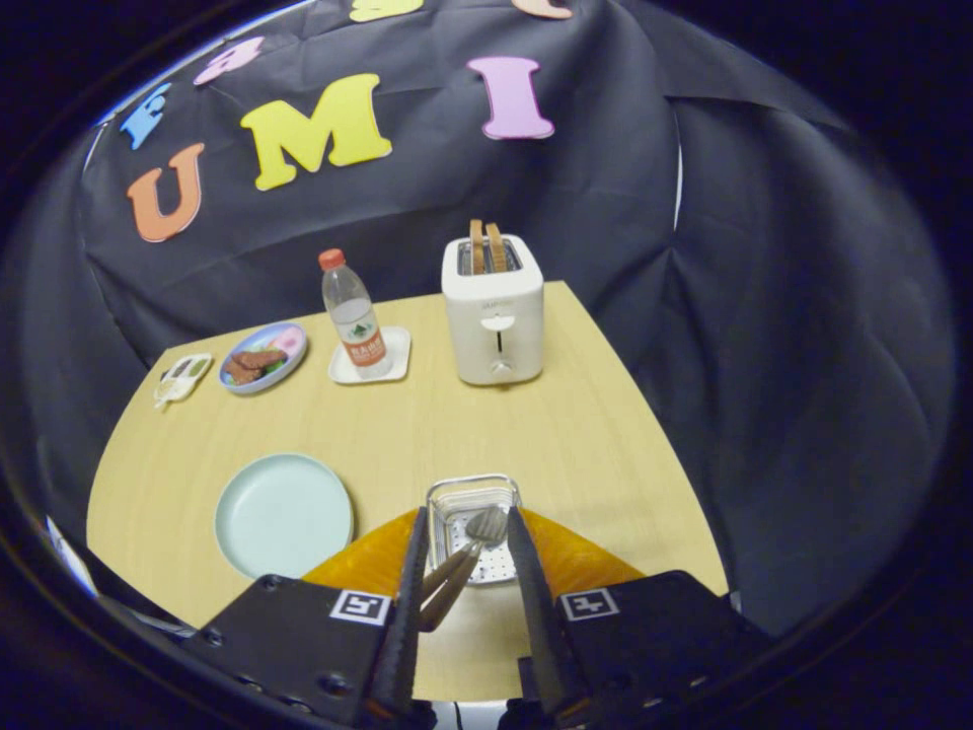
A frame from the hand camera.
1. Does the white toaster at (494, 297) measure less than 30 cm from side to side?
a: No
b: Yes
b
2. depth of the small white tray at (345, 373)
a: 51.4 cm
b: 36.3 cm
a
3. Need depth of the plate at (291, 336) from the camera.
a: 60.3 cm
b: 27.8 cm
a
